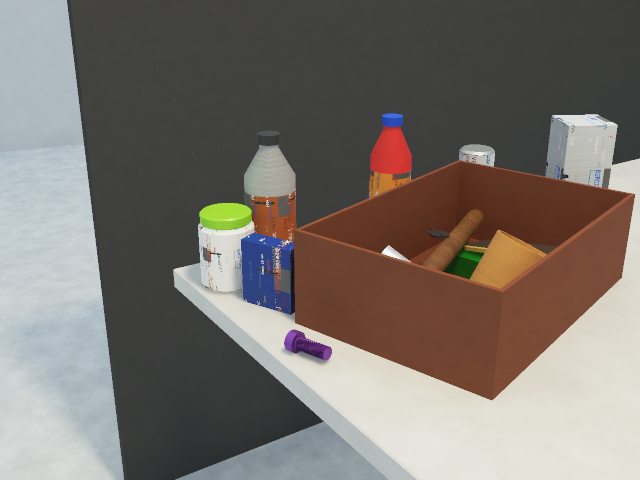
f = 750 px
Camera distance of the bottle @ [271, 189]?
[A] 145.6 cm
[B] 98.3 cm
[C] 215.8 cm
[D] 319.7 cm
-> [B] 98.3 cm
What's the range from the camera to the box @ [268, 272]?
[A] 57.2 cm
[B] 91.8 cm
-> [B] 91.8 cm
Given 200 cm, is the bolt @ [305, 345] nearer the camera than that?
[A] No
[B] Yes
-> [B] Yes
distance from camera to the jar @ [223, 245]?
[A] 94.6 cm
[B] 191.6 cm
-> [A] 94.6 cm
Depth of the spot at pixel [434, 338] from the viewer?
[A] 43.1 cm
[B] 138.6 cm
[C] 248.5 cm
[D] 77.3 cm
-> [D] 77.3 cm
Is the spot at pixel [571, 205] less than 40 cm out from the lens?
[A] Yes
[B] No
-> [B] No
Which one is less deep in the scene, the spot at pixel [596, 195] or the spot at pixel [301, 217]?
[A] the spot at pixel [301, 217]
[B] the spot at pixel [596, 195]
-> [B] the spot at pixel [596, 195]
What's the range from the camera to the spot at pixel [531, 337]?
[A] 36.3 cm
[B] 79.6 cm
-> [B] 79.6 cm
